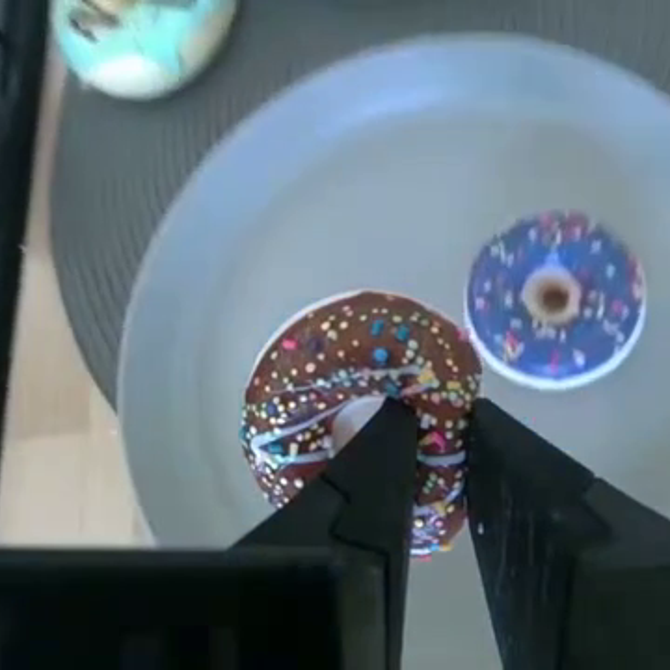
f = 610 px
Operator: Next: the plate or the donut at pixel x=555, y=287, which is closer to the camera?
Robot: donut
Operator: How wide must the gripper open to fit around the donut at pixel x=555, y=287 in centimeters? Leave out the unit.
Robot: 4.7
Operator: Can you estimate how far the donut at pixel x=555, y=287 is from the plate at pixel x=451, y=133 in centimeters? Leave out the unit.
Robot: 7.2
